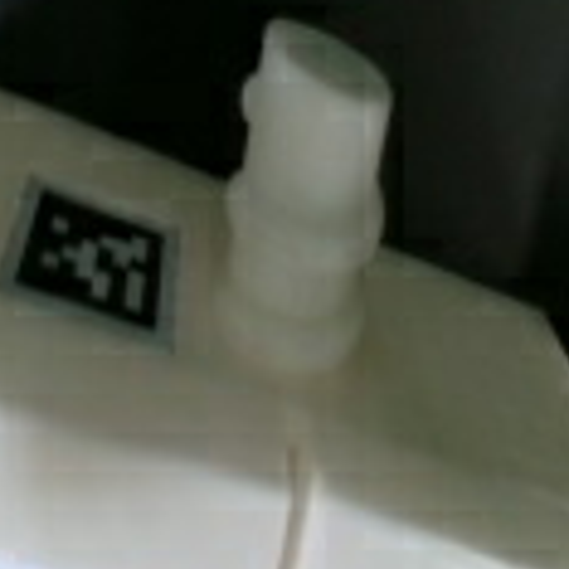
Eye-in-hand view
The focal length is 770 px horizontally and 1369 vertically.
The distance from the camera to the point at [260, 177] is 11.2 centimeters.
The distance from the camera to the short round white peg seen at [313, 143] is 10.7 centimeters.
The distance from the camera to the point at [517, 547] is 10.6 centimeters.
